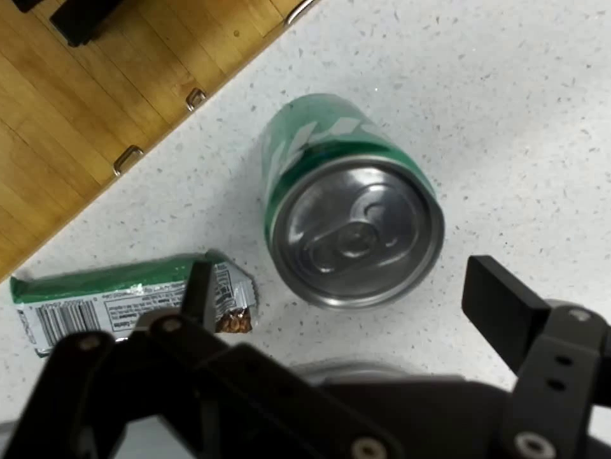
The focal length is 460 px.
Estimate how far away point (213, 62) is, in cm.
103.8
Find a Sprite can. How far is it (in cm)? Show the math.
Location: (354, 215)
Edges: (277, 269), (398, 148)
Span in pixels = sqrt((398 - 277)**2 + (269 - 148)**2) = 171 px
Actual span ~ 5.3 cm
Distance = focal length * actual span / span in pixels = 460 * 5.3 / 171 = 14.3 cm
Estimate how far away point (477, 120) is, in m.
0.235
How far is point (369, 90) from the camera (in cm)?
22.9
